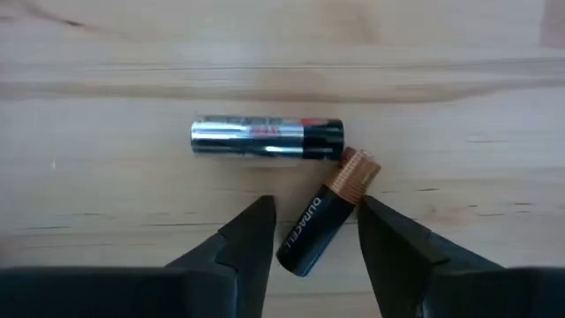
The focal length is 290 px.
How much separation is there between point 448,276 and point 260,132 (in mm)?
60

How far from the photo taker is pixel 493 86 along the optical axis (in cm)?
9.6

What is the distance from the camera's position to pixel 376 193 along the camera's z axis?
10.1 cm

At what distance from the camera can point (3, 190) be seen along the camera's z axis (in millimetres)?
93

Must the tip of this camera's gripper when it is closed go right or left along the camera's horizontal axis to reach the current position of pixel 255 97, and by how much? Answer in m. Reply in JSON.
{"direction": "left", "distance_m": 0.020}

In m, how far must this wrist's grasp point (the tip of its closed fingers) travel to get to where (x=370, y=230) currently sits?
0.025

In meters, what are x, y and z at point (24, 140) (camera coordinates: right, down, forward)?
(-0.083, -0.007, 0.090)

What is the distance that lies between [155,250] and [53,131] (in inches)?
1.98

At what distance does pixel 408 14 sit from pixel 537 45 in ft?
0.150

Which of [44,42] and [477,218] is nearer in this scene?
[44,42]

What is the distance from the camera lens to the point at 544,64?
0.316 ft

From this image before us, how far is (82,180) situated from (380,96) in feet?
0.334

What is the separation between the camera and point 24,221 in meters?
0.095

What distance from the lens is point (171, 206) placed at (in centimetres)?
9.7

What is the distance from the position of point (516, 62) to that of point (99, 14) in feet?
0.437

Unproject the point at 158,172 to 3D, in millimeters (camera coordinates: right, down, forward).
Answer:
(-42, 3, 95)

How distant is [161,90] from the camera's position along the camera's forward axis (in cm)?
9.0

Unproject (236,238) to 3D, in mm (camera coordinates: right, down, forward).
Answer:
(-13, 19, 73)

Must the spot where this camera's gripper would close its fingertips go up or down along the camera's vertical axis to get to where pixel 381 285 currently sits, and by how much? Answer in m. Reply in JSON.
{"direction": "down", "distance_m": 0.018}

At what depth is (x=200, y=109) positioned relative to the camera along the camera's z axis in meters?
0.092

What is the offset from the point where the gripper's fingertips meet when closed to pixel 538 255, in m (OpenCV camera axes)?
(0.087, 0.017, 0.001)

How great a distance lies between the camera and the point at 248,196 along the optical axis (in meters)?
0.098
